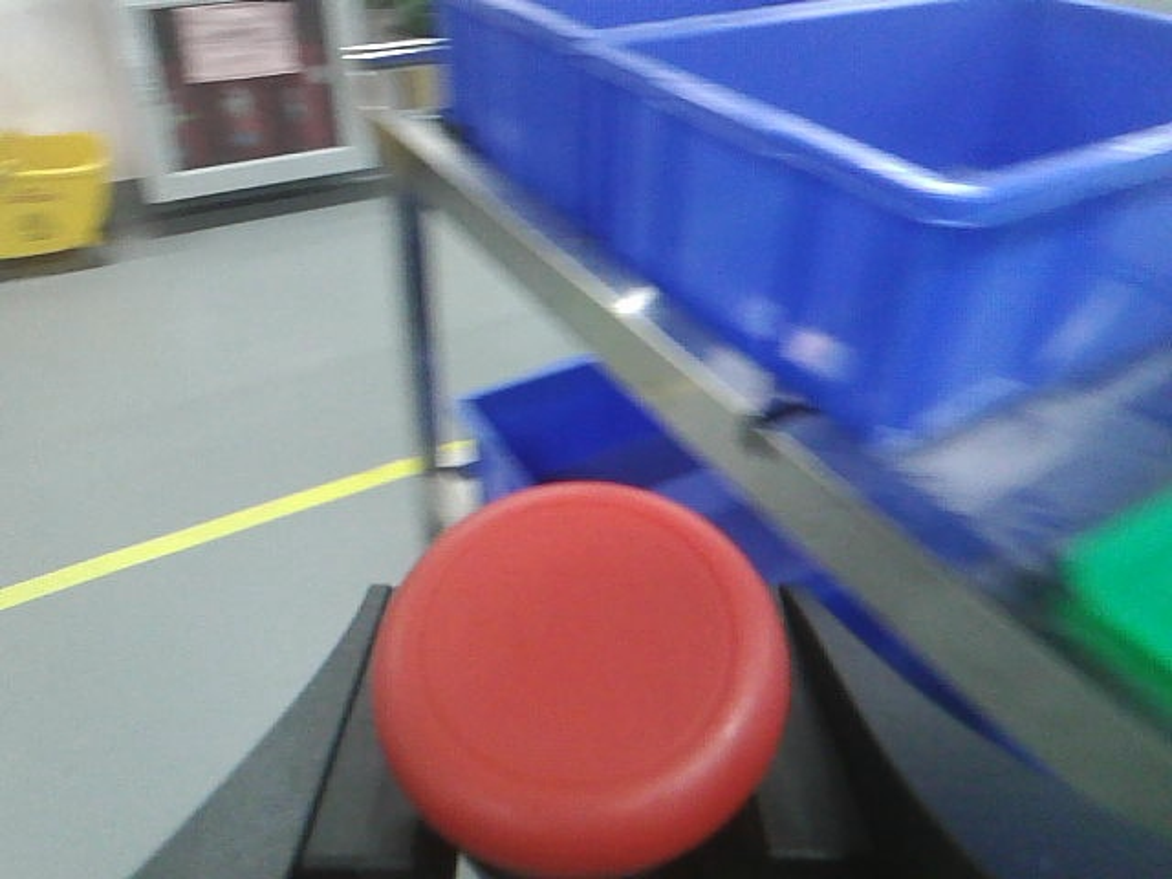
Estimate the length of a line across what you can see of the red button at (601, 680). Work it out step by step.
Real size ~ 4.0 cm
Edge pixels: (372, 680), (790, 680)
Size in pixels = 790 - 372 = 418 px
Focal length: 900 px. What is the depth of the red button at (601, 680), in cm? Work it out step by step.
Depth = focal length * real size / size in pixels = 900 * 4.0 / 418 = 8.6 cm
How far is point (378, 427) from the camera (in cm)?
205.3
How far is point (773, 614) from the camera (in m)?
0.093
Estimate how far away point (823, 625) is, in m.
0.109
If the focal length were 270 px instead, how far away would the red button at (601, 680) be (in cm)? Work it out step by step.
Depth = focal length * real size / size in pixels = 270 * 4.0 / 418 = 2.6 cm
